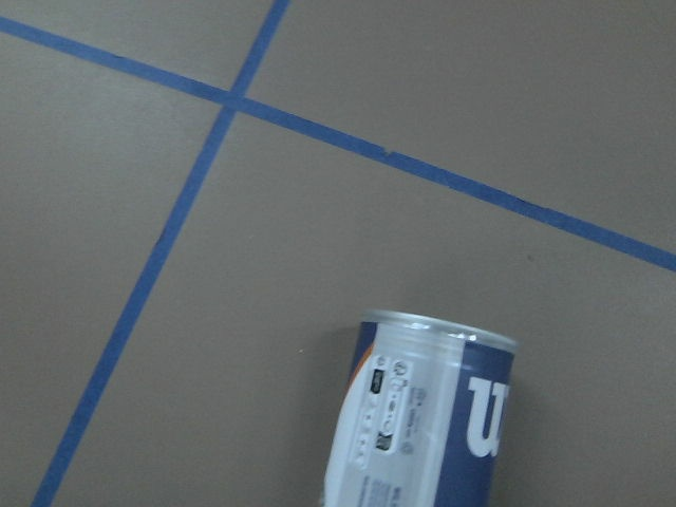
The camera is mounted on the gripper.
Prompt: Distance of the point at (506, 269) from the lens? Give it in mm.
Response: 290 millimetres

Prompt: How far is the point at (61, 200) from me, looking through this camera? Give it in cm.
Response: 30.0 centimetres

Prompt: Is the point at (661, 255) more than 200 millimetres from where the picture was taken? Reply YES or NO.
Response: YES

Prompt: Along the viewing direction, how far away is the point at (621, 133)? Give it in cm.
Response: 30.6 centimetres

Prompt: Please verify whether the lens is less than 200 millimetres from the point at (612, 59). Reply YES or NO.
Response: NO

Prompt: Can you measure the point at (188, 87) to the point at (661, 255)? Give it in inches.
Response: 12.1 inches

